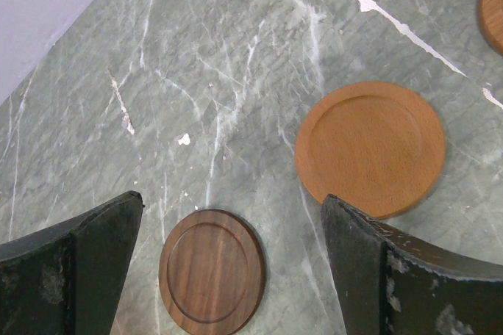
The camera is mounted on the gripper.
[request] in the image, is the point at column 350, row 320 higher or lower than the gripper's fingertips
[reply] lower
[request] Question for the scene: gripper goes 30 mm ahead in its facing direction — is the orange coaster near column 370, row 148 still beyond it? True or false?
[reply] true
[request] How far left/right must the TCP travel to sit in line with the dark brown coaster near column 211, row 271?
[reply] left: 17 mm
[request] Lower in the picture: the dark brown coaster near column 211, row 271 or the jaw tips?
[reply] the dark brown coaster near column 211, row 271
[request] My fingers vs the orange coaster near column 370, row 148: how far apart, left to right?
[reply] right: 86 mm
